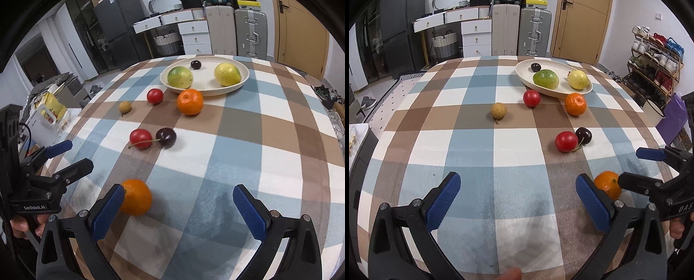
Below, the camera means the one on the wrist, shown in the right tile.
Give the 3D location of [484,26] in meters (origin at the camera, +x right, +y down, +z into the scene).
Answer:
(-0.392, -1.213, 1.062)

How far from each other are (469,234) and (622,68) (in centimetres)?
235.1

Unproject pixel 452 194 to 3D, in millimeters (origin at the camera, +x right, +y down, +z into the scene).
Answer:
(-53, 42, 90)

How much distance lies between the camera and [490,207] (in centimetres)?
13.3

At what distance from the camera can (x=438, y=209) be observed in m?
0.07

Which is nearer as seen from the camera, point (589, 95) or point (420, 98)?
point (420, 98)

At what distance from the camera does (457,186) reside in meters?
0.10

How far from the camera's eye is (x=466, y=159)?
0.548 feet

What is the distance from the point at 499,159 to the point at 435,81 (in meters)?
0.30

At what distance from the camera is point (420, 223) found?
4.6 centimetres

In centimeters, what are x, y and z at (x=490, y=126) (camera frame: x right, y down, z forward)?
(-4.7, -2.1, 20.8)

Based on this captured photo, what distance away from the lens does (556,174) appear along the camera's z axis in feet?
0.55

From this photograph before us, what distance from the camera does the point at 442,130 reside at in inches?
7.55

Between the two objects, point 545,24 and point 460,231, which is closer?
point 460,231

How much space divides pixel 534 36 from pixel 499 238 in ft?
5.43

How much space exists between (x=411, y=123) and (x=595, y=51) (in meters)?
2.63

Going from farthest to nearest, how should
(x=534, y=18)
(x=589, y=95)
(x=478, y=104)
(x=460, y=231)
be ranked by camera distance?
(x=534, y=18), (x=589, y=95), (x=478, y=104), (x=460, y=231)

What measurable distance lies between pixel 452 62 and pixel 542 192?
18.76 inches

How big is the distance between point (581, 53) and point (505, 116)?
2.36 metres

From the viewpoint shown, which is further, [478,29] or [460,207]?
[478,29]

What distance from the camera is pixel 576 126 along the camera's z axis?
226 mm

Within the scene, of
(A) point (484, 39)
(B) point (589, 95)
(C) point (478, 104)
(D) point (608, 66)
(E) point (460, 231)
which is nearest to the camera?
(E) point (460, 231)

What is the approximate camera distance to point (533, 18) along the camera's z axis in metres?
1.03
